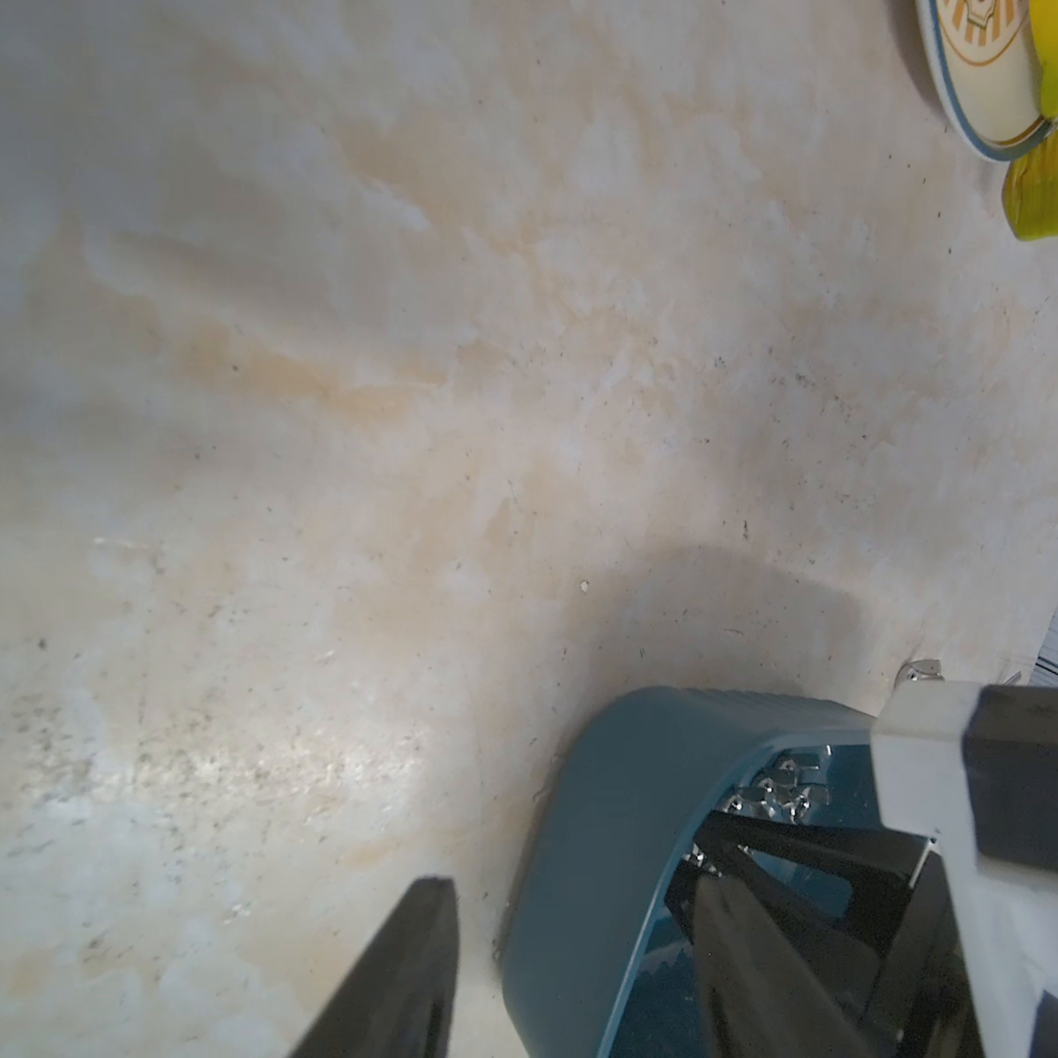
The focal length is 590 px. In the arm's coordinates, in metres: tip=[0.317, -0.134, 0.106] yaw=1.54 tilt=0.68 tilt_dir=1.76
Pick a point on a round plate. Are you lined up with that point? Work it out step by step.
Round plate: pixel (977, 38)
Where the gripper would land, going straight down: (347, 657)
Gap right in the image ≈ 0.282 m
Gap up in the image ≈ 0.187 m
Image right, in the arm's axes = (cos(yaw), sin(yaw)) = (cos(1.54), sin(1.54)) = (0.031, 1.000)
Image up, in the arm's axes = (-sin(yaw), cos(yaw)) = (-1.000, 0.031)
Move = gap right * image right + gap up * image up = 0.282 * (0.031, 1.000) + 0.187 * (-1.000, 0.031) = (-0.178, 0.288) m
Target = tip + move = (0.317, -0.134) + (-0.178, 0.288) = (0.139, 0.154) m
Length of the move = sqrt((-0.178)^2 + 0.288^2) = 0.339 m
Lined up (within 0.02 m)? 0.339 >= 0.02, so no
